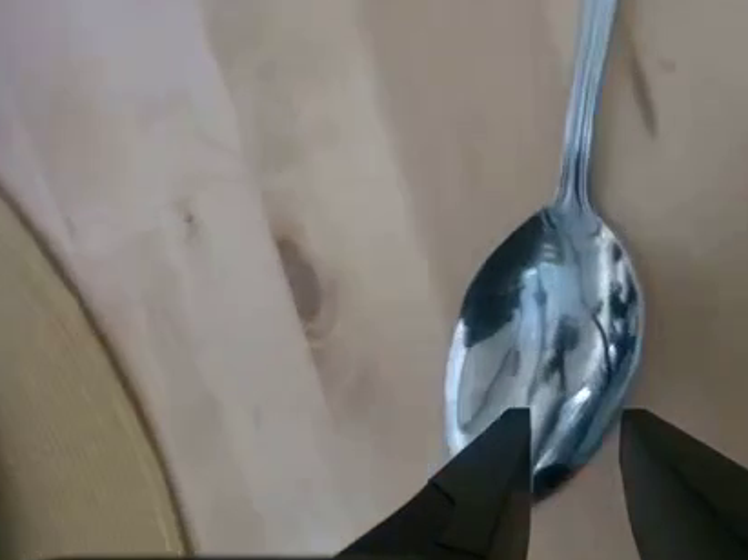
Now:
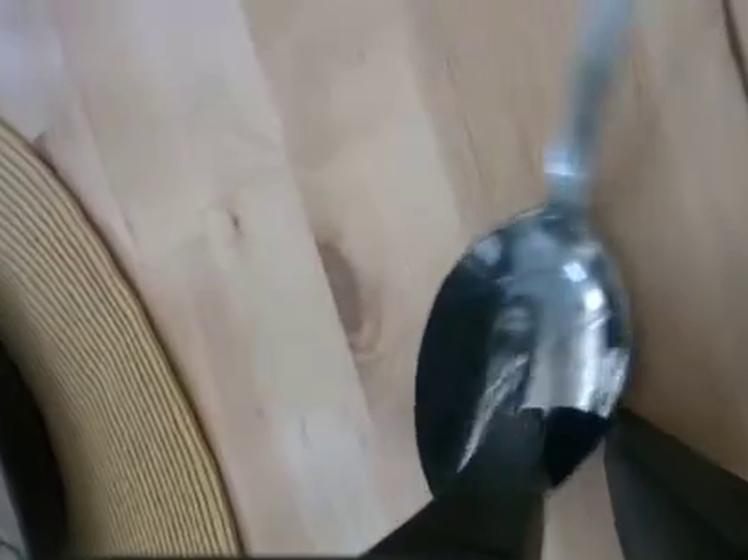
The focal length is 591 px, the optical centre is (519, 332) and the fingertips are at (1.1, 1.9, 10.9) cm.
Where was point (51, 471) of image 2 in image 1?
out of view
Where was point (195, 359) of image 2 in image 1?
[140, 353]
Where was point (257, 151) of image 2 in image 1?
[216, 159]
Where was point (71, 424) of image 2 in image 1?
out of view
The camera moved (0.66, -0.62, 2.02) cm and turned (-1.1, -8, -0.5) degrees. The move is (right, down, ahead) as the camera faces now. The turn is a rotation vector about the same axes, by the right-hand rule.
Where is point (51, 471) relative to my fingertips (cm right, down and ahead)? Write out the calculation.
Match in image 1: out of view, so can't triangulate
Depth ≈ 24.5 cm
Right of the camera ≈ -19.6 cm
Down from the camera ≈ 5.9 cm
From the fingertips = (right, down, depth) - fingertips = (-19.6, 5.9, 24.5) - (1.1, 1.9, 10.9) = (-20.7, 4.0, 13.6) cm
Between the fingers? no
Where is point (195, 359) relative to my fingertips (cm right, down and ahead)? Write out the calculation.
Match in image 1: (140, 353)
Lens distortion: small
Corrected for the turn = (140, 353) rotated by (1.1, 8, 0.5) degrees = (248, 338)
Parallax in x = 248 - 195 = 53 px
Pixels from centre = 248 - 519 = -271 px
Depth = (focal length · move right - pixels from centre · move ahead) / parallax = (591 · 0.66 - (-271) · 2.02) / 53 = (390.06 - (-547.42)) / 53 = 937.48 / 53 = 17.7 cm
Right of the camera = (x - centre x) · depth / focal length = (195 - 519) · 17.7 / 591 = -9.7 cm
Down from the camera = (y - centre y) · depth / focal length = (359 - 332) · 17.7 / 591 = 0.8 cm
From the fingertips = (right, down, depth) - fingertips = (-9.7, 0.8, 17.7) - (1.1, 1.9, 10.9) = (-10.8, -1.1, 6.8) cm
Between the fingers? no
